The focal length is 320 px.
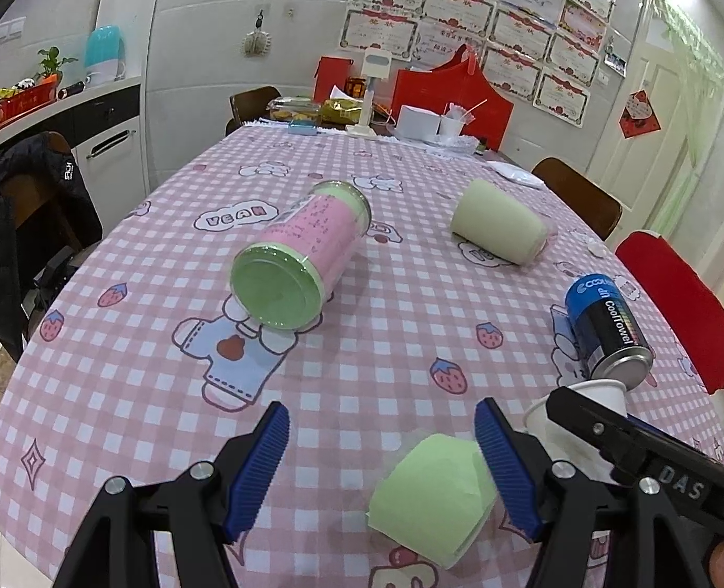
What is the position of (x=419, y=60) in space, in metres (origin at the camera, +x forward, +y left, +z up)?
(0.988, -0.200, 0.897)

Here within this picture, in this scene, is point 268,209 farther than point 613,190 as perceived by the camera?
No

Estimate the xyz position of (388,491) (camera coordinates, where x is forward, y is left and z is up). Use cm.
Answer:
(11.3, -1.0, -7.9)

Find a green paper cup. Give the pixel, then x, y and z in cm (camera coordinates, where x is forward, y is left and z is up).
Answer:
(432,500), at (10.3, -2.6, -7.8)

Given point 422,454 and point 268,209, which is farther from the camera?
point 268,209

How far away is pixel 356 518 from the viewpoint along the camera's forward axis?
0.134m

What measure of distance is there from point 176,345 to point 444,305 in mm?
217

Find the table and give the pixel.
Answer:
(115,390)

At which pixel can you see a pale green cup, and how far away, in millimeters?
(498, 227), 333 millimeters

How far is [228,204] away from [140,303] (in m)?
0.178

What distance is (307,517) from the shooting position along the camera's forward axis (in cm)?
13.1

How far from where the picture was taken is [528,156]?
121.9 centimetres

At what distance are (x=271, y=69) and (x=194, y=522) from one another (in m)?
1.356

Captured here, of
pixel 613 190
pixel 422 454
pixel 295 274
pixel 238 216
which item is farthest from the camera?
pixel 613 190

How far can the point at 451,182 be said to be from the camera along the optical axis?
562 mm

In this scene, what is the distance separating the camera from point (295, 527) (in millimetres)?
125

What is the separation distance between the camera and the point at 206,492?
0.063 m

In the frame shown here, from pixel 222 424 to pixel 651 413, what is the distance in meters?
0.382

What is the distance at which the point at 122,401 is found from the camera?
152mm

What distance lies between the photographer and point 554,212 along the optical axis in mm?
610
